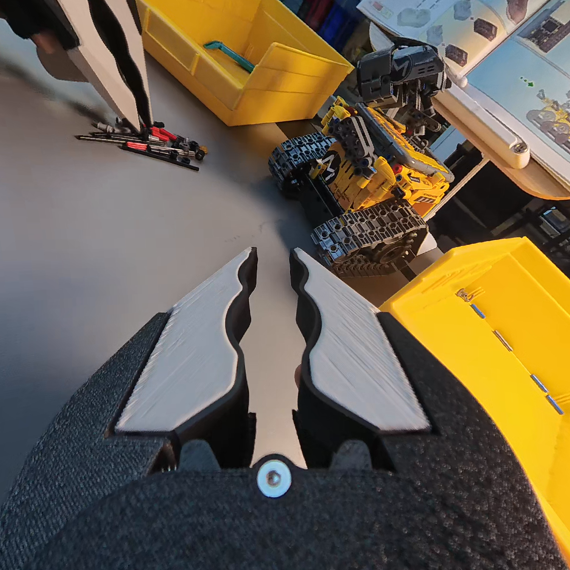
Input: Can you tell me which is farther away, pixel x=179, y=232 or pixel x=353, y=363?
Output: pixel x=179, y=232
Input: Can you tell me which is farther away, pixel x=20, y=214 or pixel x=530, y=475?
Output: pixel x=530, y=475
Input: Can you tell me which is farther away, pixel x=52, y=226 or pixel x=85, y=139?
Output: pixel x=85, y=139
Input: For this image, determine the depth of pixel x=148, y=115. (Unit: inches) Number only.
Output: 10.0
